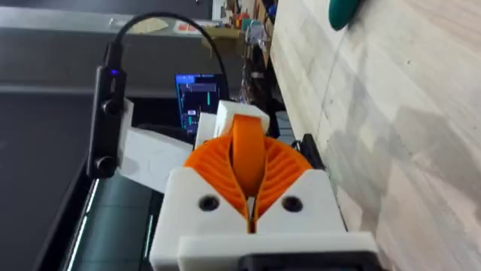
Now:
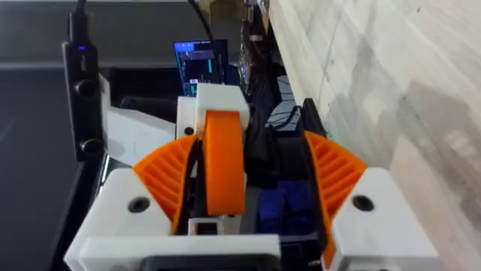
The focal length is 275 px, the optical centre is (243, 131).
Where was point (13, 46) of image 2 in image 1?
[17, 70]
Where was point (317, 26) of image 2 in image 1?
[317, 69]
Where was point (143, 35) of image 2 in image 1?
[145, 66]
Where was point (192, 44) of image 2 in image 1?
[192, 76]
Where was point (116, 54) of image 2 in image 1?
hidden
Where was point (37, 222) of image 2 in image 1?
[16, 250]
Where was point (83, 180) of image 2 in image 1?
[71, 207]
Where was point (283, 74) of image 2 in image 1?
[283, 110]
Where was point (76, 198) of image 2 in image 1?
[61, 226]
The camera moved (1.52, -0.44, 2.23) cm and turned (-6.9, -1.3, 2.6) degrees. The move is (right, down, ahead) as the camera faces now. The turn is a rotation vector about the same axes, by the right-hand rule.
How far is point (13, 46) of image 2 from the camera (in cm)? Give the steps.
Match in image 1: (17, 70)
Lens distortion: small
With the camera's turn undone = (17, 70) rotated by (6.9, 1.3, -2.6) degrees = (17, 46)
Shift in x = 17 - 13 = 4 px, too small to triangulate
Depth by eye ≈ 285.5 cm
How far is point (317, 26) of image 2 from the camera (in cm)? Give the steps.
Match in image 1: (317, 69)
Lens distortion: small
With the camera's turn undone = (317, 69) rotated by (6.9, 1.3, -2.6) degrees = (323, 29)
Shift in x = 323 - 317 = 6 px, too small to triangulate
Depth by eye ≈ 42.5 cm
